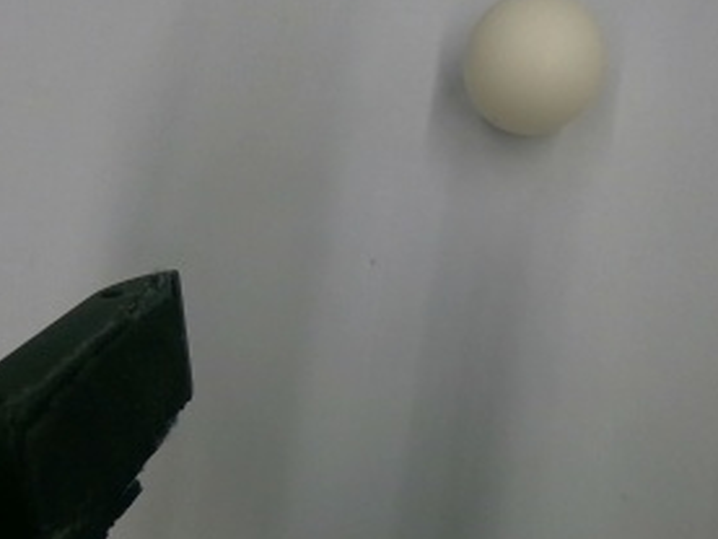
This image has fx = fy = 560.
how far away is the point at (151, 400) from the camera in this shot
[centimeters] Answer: Close to 8.1 cm.
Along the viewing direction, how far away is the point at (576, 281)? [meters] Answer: 0.175 m from the camera.
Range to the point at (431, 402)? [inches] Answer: Somewhere near 7.2 in.
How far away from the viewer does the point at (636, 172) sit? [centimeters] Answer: Around 17.3 cm.
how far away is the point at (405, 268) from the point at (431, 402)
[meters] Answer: My estimate is 0.045 m.
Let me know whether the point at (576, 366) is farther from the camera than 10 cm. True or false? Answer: True.
